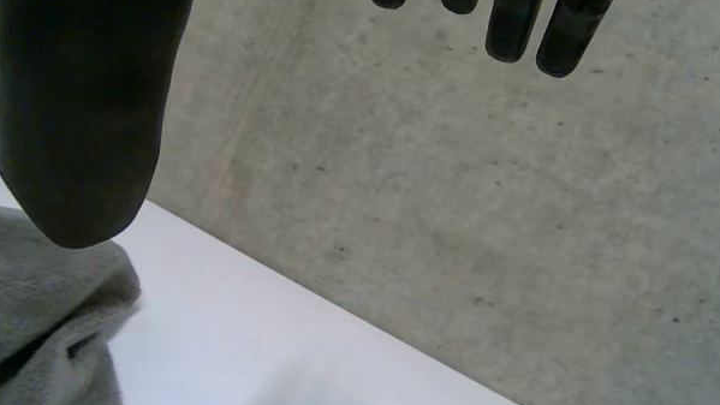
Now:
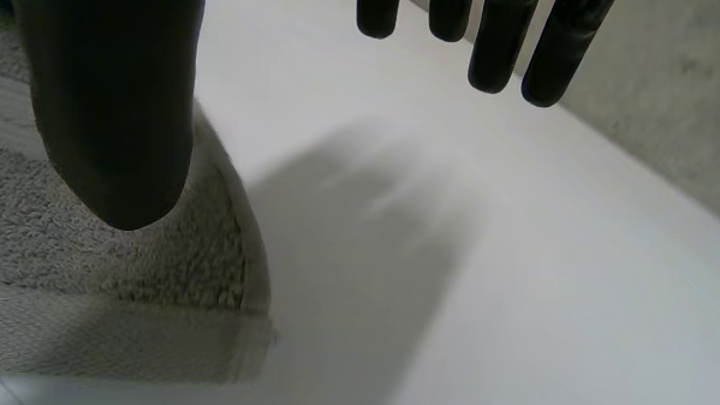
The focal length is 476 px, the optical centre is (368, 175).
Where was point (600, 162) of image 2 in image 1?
[430, 389]
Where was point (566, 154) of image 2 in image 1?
[403, 392]
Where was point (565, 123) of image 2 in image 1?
[400, 356]
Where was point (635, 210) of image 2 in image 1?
out of view
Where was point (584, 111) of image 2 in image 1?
[413, 339]
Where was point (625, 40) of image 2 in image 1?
[431, 285]
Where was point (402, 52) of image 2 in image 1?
[258, 331]
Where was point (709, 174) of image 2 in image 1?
[511, 377]
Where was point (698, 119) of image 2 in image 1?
[493, 337]
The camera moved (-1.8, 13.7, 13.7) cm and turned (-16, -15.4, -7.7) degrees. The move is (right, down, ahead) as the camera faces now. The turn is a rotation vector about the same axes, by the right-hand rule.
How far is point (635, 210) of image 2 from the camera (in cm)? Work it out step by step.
Same point in image 1: out of view, so can't triangulate
Estimated depth ≈ 45.6 cm
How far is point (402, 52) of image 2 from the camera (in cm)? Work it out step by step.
Same point in image 1: (258, 331)
Lens distortion: small
With the camera's turn undone = (258, 331) rotated by (16, 15.4, 7.7) degrees = (381, 184)
Disparity in y = 184 − 52 = 132 px
Pixels from centre = 184 − 175 = 9 px
Depth = (focal length × move down − pixels from centre × move ahead) / disparity = (476 × 13.7 − 9 × 13.7) / 132 = (6521.2 − 123.3) / 132 = 6397.9 / 132 = 48.5 cm
